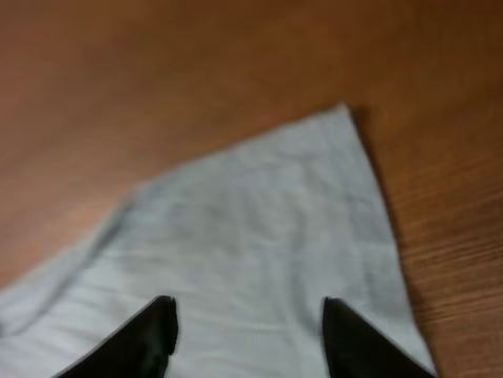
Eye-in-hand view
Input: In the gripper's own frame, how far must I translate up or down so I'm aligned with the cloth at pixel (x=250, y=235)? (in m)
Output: down 0.037
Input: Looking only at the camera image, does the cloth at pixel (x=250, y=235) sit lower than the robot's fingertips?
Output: no
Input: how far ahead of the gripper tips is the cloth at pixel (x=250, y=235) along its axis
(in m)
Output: 0.098
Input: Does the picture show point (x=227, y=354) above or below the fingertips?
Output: below
